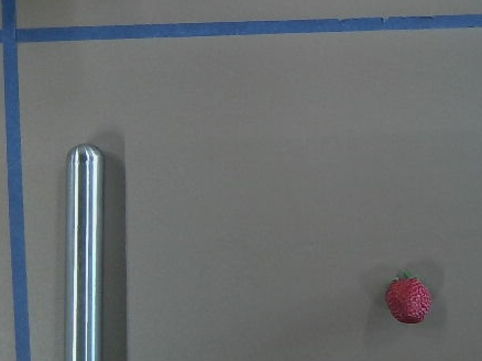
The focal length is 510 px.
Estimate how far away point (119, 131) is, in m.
0.361
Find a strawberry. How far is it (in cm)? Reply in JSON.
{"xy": [409, 301], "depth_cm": 34.1}
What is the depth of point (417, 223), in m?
0.372
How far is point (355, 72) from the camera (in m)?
0.371
